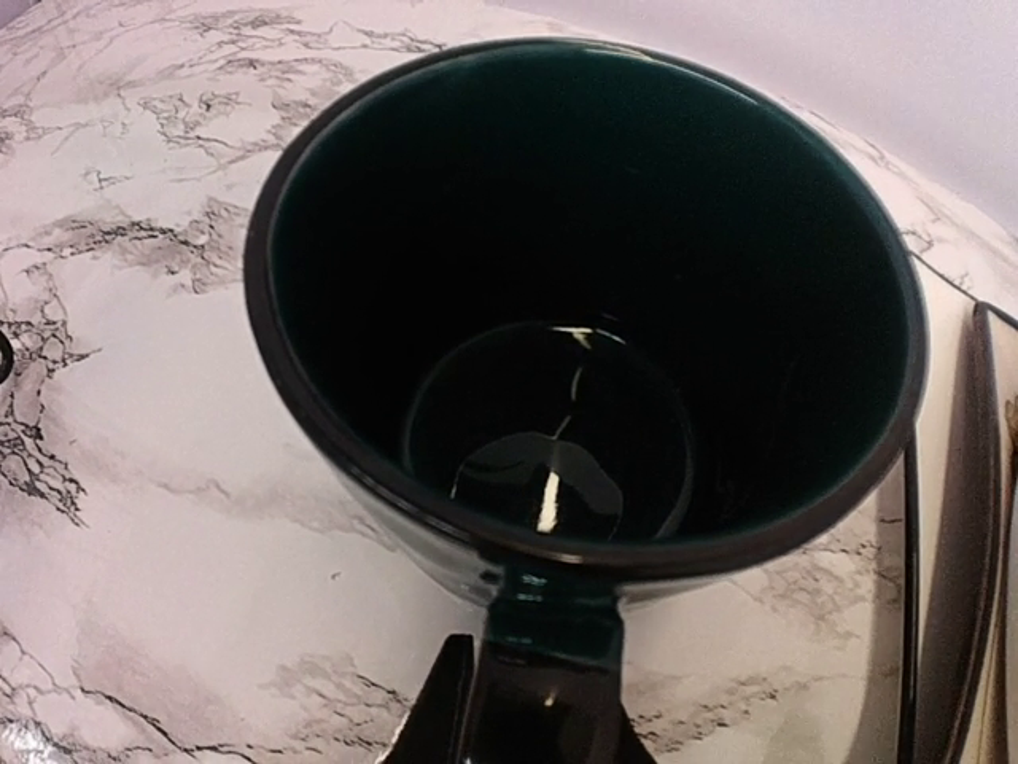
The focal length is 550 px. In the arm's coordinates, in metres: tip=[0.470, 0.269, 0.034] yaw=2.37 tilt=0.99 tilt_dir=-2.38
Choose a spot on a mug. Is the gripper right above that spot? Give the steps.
Mug: at (589, 317)
Going straight down, the gripper lands at: (501, 656)
Error right in the image ≈ 0.022 m
Error up in the image ≈ 0.075 m
Image right, in the arm's axes = (cos(yaw), sin(yaw)) = (cos(2.37), sin(2.37)) = (-0.717, 0.697)
Image up, in the arm's axes = (-sin(yaw), cos(yaw)) = (-0.697, -0.717)
Move = error right × image right + error up × image up = 0.022 × (-0.717, 0.697) + 0.075 × (-0.697, -0.717) = (-0.068, -0.038) m
Goal = tip + move = (0.470, 0.269) + (-0.068, -0.038) = (0.402, 0.231) m
Length of the move = √((-0.068)² + (-0.038)²) = 0.078 m
Lined up (within 0.02 m)? 0.078 ≥ 0.02, so no
